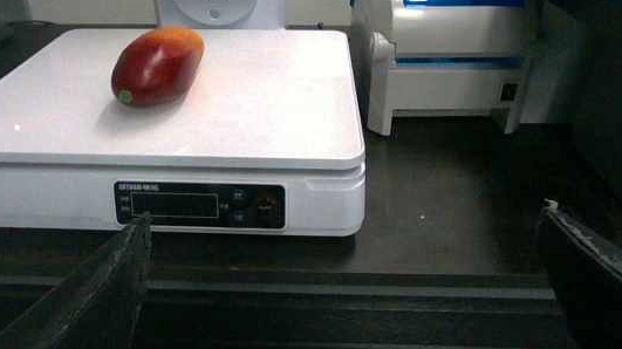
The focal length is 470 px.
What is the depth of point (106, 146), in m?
0.360
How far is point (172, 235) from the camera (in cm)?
39.6
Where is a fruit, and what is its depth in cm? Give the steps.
Location: (154, 72)
Edges: (121, 53), (193, 79)
Span in pixels = sqrt((193 - 121)**2 + (79 - 53)**2) = 77 px
Physical span ~ 6.2 cm
Distance from the camera = focal length * physical span / span in pixels = 470 * 6.2 / 77 = 37.8 cm
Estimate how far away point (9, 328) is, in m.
0.068
